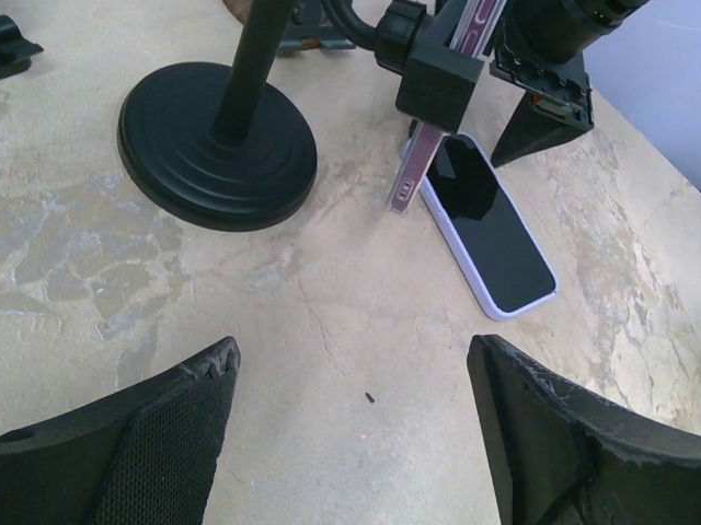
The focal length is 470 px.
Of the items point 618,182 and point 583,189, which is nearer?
point 583,189

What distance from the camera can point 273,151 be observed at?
28.4 centimetres

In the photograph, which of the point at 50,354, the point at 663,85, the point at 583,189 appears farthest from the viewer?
the point at 663,85

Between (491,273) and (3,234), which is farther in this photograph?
(491,273)

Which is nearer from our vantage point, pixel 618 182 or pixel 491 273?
pixel 491 273

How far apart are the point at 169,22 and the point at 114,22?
33 millimetres

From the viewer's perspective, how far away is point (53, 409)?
20.1 cm

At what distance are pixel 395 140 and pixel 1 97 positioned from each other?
237 mm

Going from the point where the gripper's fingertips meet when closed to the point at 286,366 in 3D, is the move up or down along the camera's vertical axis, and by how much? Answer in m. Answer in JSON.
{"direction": "down", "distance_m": 0.028}

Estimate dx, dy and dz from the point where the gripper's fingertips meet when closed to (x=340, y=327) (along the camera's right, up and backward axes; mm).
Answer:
(-10, -11, -123)

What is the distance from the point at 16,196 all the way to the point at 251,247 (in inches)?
4.33

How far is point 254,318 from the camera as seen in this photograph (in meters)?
0.252

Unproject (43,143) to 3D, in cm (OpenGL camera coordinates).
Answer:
(-15.4, 6.0, -24.8)

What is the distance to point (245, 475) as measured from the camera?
0.218m

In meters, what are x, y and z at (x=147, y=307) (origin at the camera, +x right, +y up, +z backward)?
(-0.097, -0.022, -0.233)

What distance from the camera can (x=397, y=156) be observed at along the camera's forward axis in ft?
1.155

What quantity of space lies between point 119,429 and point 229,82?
0.651 ft

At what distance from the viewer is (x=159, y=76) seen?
0.276 metres

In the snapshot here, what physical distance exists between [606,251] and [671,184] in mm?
212

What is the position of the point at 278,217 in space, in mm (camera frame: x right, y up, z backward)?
(-41, 26, -276)

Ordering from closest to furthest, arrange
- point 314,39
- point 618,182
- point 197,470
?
point 197,470 < point 314,39 < point 618,182

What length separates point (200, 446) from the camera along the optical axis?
121 millimetres

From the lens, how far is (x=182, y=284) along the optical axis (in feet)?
0.804

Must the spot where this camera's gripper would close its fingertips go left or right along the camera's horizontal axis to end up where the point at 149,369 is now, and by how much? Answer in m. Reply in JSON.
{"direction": "left", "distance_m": 0.096}

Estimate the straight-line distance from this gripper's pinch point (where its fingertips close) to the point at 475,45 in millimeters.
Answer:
103

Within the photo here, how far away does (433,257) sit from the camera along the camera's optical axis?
0.324 metres

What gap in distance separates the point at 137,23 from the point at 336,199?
0.544ft
